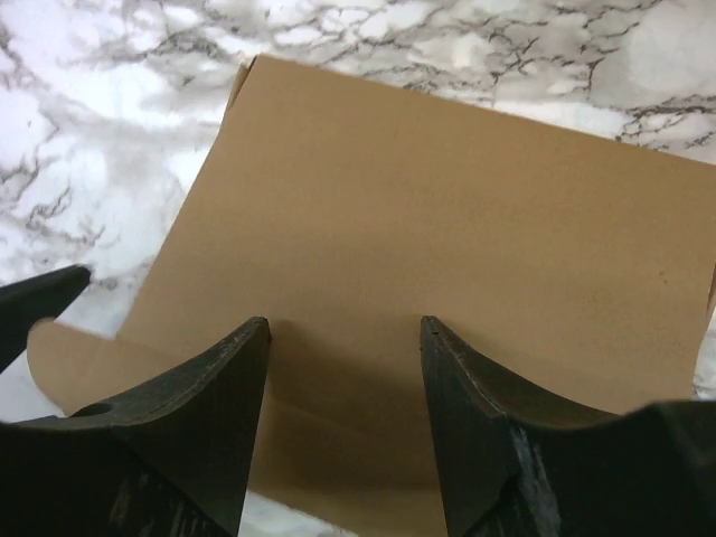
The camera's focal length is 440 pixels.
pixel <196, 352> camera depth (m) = 0.16
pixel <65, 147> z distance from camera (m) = 0.25
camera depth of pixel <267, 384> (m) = 0.15
